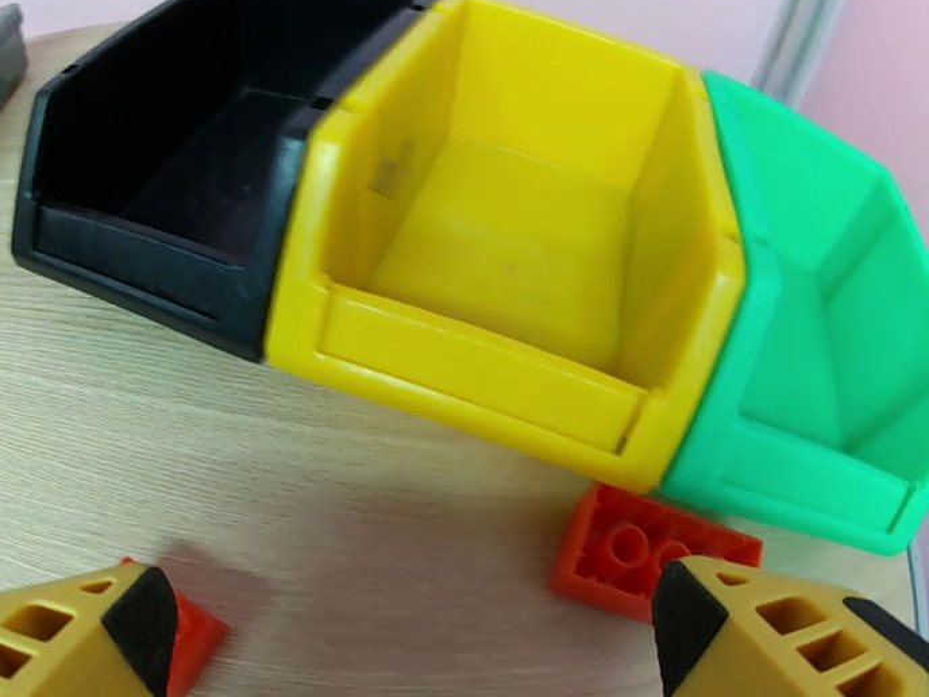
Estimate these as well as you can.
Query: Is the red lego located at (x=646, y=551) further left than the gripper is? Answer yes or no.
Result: no
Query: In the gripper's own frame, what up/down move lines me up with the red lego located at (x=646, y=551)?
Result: down 3.8 cm
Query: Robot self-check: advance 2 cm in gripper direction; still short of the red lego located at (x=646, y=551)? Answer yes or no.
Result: yes
